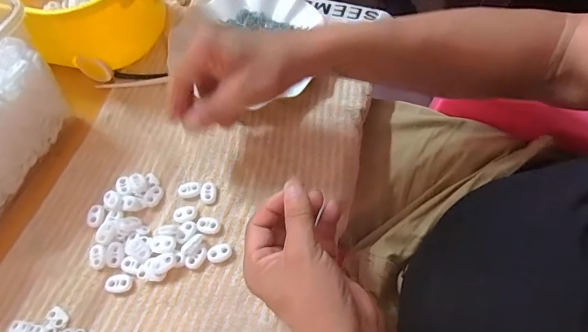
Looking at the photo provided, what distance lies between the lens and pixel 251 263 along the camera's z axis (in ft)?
0.95

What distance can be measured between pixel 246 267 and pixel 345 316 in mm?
84

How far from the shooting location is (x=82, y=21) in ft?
1.24

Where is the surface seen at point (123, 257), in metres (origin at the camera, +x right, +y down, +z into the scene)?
(-0.154, 0.083, 0.345)

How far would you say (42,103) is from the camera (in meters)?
0.36

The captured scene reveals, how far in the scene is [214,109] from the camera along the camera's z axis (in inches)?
12.43

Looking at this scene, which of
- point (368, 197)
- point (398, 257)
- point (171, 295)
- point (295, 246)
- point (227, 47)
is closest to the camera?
point (295, 246)

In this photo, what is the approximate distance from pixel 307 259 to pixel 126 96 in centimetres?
30.9

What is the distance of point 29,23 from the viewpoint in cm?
36.3

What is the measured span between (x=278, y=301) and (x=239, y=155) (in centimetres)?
17.3

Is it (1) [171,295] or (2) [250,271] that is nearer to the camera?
(2) [250,271]

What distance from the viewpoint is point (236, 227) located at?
35.9 cm

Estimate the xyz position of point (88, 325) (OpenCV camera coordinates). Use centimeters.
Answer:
(-17.4, 13.5, 32.3)

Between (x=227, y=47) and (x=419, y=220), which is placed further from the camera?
(x=419, y=220)

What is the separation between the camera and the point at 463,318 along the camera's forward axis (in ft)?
1.15

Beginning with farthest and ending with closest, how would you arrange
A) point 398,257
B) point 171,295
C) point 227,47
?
point 398,257
point 171,295
point 227,47

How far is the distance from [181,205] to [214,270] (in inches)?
2.87

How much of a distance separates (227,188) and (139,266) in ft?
0.35

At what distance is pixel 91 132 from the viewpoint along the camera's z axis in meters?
0.41

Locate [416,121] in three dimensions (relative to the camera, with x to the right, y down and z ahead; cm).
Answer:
(14.7, -5.3, 45.4)

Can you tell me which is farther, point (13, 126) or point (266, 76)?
point (13, 126)

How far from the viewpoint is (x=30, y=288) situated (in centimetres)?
34.1

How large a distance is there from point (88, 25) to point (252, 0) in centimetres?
19.9
